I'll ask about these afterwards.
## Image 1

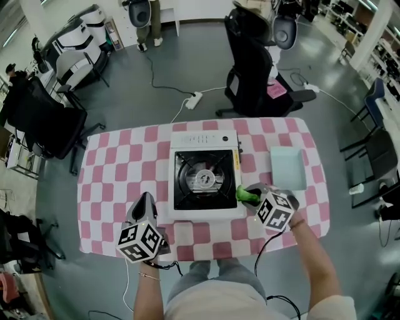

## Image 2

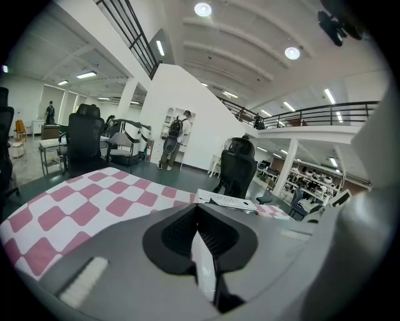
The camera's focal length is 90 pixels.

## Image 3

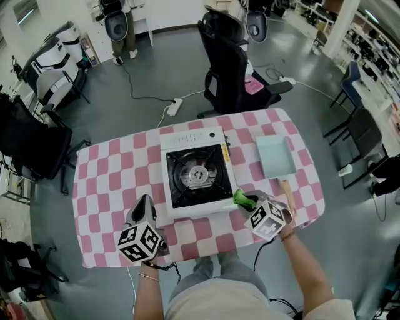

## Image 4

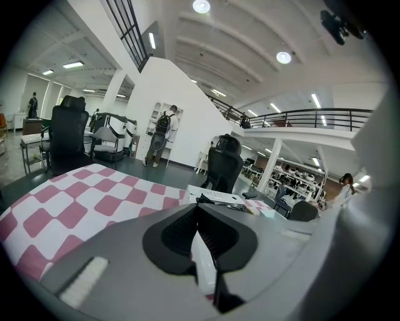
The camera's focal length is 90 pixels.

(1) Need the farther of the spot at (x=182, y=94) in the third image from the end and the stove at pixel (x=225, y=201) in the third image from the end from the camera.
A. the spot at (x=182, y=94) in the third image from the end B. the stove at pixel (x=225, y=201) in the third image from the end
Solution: A. the spot at (x=182, y=94) in the third image from the end
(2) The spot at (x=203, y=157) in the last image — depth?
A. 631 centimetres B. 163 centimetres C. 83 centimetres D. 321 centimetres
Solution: D. 321 centimetres
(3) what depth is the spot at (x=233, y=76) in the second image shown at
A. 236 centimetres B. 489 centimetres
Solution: B. 489 centimetres
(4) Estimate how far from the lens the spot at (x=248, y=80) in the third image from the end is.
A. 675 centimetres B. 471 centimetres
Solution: B. 471 centimetres
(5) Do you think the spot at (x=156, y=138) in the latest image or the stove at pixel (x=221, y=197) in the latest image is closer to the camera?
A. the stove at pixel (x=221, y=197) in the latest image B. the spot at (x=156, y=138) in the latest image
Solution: A. the stove at pixel (x=221, y=197) in the latest image
